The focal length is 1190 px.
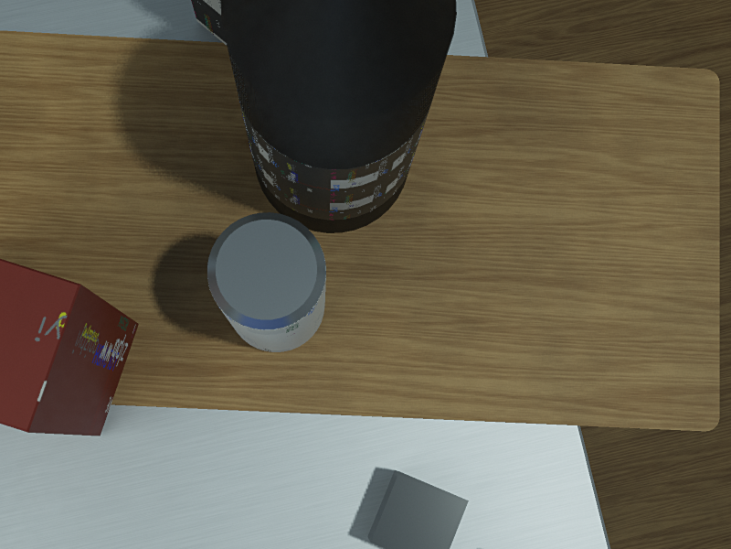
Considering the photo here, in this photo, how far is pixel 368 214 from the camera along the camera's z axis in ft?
2.088

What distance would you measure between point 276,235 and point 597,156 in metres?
0.233

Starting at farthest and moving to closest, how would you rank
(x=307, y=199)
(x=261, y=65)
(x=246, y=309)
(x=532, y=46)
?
(x=532, y=46)
(x=307, y=199)
(x=246, y=309)
(x=261, y=65)

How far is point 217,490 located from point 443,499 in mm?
125

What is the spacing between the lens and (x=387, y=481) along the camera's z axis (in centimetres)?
65.0

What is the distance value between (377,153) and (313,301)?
7.5 cm

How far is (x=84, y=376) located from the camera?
1.833 ft

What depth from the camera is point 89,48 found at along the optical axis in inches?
26.66

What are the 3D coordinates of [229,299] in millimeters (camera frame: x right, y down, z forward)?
(-60, 11, 525)

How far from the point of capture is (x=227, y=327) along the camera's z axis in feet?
2.157

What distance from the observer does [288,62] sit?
0.420 meters

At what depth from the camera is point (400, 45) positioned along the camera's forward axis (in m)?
0.418

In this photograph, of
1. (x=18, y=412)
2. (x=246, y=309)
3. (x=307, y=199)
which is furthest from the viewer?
(x=307, y=199)

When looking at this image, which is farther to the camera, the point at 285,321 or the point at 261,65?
the point at 285,321

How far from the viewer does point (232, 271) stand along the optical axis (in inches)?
20.75

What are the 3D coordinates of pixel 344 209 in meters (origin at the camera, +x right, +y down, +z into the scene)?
(-0.011, -0.033, 0.603)

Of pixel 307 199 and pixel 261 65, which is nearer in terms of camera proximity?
pixel 261 65

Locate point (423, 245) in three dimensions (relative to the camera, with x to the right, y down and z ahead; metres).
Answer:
(0.033, -0.016, 0.668)

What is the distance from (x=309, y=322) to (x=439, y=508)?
12.3 cm

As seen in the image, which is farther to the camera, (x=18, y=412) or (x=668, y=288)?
(x=668, y=288)

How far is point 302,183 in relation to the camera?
55.3 centimetres

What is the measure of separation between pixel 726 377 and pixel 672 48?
435 millimetres

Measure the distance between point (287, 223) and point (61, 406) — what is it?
0.425 ft
